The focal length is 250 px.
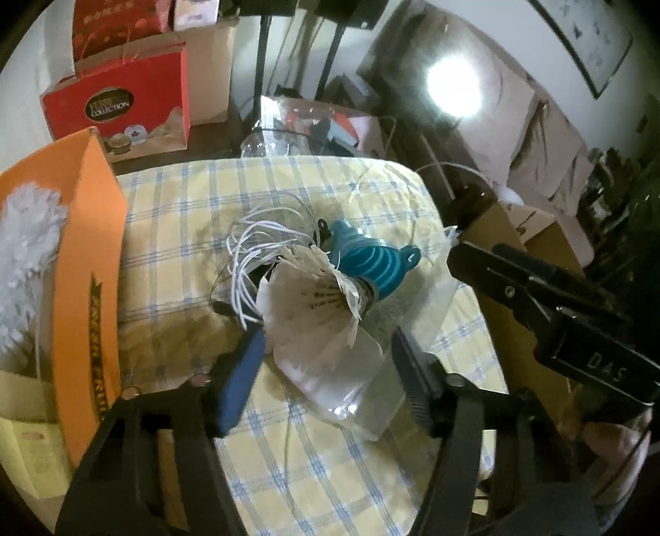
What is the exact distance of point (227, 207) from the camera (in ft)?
0.73

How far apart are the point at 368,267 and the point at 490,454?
0.25m

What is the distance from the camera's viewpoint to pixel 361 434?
164mm

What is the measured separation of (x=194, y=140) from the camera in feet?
1.59

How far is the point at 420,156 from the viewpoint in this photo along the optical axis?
500mm

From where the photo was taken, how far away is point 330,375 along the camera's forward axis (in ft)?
0.53

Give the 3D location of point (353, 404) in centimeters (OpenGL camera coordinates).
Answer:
(1.8, -10.1, -16.9)

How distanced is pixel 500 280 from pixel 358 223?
178 mm

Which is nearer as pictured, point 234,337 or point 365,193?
point 234,337

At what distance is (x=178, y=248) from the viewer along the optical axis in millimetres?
190

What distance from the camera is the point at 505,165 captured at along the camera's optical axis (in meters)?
0.78

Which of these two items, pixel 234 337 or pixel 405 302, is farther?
pixel 405 302

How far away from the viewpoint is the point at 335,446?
0.509 feet

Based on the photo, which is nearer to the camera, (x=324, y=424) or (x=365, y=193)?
(x=324, y=424)

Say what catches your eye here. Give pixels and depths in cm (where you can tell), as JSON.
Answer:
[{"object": "teal funnel", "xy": [371, 264], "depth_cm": 17.5}, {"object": "white shuttlecock", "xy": [318, 297]}, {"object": "clear plastic bag", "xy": [355, 396]}, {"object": "white duster", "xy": [25, 264]}, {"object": "checked table", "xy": [173, 215], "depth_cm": 20.1}, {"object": "orange box", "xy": [89, 264]}]

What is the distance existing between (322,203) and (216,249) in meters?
0.12

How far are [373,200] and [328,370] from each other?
195 mm

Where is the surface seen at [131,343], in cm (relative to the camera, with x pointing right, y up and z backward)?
(-15.2, -5.7, -14.4)
